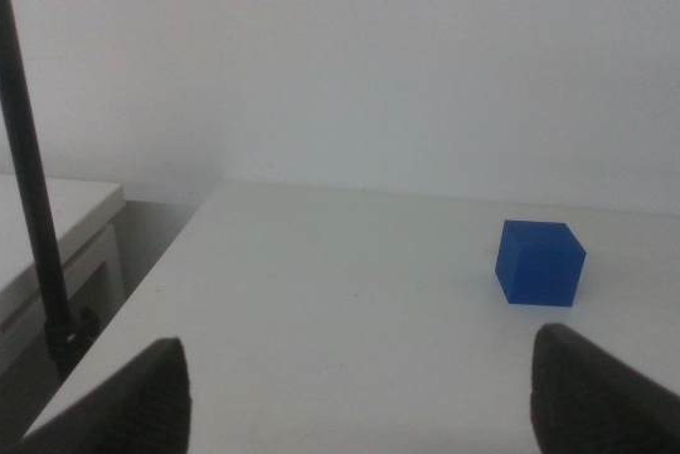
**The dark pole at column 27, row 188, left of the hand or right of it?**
left

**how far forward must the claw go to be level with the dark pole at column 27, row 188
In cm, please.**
roughly 32.0 centimetres

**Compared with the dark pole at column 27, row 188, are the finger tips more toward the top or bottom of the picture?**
bottom

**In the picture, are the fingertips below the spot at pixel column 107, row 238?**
yes

